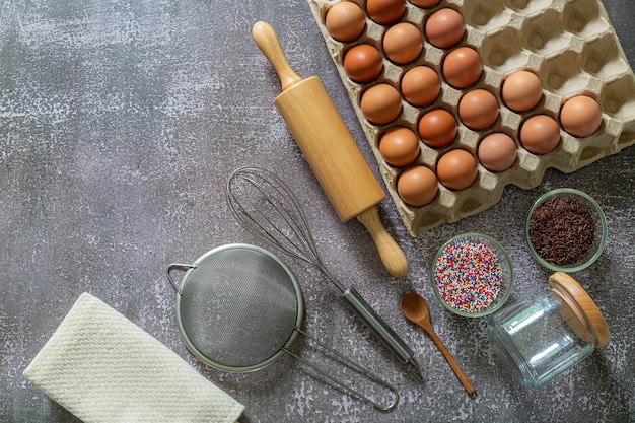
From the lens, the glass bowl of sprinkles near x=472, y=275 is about 96.4 cm away.
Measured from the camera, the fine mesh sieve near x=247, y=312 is 97.8 cm away.
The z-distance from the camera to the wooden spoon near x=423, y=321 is 97.3 cm.
